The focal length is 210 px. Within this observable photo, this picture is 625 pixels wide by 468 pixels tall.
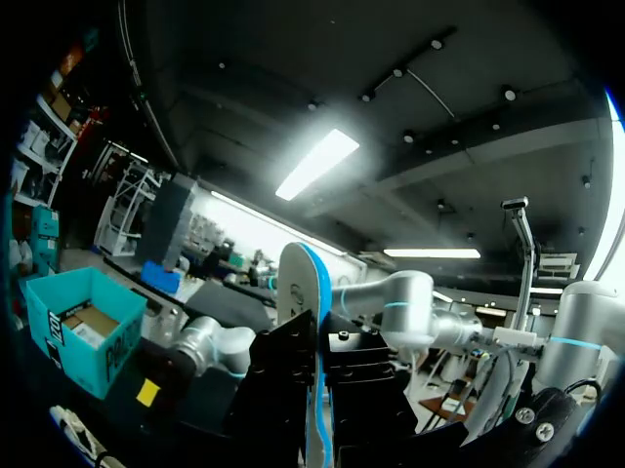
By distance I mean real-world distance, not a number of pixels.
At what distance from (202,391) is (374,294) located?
61.1 cm

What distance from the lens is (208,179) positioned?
411.2cm

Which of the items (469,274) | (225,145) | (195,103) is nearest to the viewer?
(195,103)

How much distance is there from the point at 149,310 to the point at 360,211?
3801 mm

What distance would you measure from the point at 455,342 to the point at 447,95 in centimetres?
205.0

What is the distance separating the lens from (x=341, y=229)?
5.01m

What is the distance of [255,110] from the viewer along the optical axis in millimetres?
2450

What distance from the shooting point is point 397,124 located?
1952 mm

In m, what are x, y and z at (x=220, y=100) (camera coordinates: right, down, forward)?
(-1.482, -2.103, 2.324)

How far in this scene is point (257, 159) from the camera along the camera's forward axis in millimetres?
3605

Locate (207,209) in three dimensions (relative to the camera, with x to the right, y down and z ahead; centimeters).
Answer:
(-252.8, -70.9, 418.6)

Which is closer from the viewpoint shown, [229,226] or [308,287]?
[308,287]

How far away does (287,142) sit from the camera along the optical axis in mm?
2929

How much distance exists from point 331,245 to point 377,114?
3.28 meters

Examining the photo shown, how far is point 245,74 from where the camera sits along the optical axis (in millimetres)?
1849

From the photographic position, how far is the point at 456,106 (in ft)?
4.47

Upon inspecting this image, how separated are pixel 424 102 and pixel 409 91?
193mm

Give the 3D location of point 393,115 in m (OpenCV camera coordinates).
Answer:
(0.819, -1.374, 1.865)

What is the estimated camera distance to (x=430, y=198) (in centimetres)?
289.7

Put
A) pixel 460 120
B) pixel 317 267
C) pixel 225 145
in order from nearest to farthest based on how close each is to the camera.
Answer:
pixel 317 267 < pixel 460 120 < pixel 225 145

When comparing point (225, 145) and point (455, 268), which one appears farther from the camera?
point (455, 268)

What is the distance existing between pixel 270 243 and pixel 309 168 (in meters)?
2.69

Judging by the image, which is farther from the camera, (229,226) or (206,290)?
(229,226)
